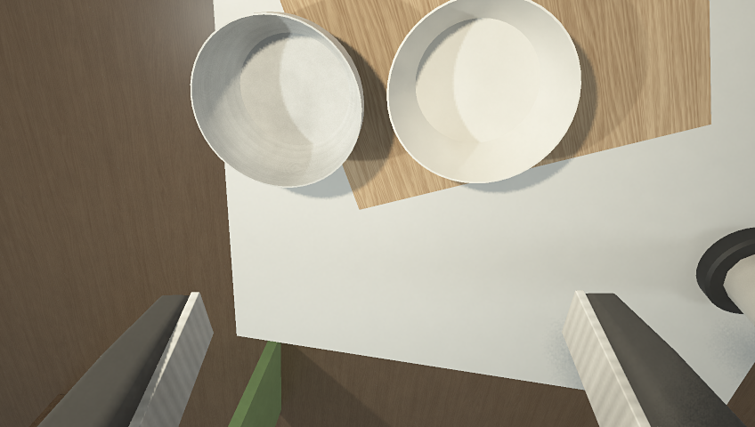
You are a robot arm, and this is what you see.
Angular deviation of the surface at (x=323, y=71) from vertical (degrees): 90°
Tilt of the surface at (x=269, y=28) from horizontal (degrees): 54°
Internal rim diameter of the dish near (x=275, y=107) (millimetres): 138 mm
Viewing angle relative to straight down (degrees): 28°
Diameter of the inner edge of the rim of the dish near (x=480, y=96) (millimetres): 144 mm
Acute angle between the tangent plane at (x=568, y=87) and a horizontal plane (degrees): 68°
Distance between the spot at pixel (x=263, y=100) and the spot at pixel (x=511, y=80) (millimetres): 222 mm
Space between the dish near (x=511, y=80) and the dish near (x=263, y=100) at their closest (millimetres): 19 mm
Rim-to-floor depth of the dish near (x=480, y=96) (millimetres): 45 mm
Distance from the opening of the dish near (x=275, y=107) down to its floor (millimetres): 56 mm
